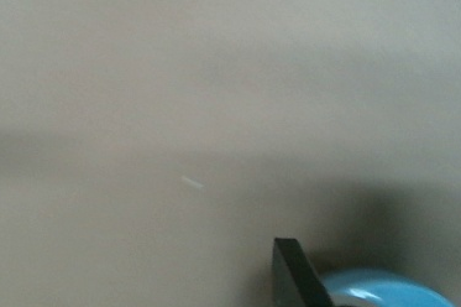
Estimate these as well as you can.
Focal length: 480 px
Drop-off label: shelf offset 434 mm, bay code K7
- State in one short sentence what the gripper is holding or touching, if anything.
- It isn't clear whether the gripper is touching anything, as only a dark finger-like part shows at the bottom edge.
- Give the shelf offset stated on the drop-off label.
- 434 mm
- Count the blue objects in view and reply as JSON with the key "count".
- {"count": 1}
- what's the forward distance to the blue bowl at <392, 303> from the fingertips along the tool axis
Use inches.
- About 5.8 inches
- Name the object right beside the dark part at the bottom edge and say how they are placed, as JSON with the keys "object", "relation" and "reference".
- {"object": "blue rounded object", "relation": "next to, on the right of", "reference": "dark part"}
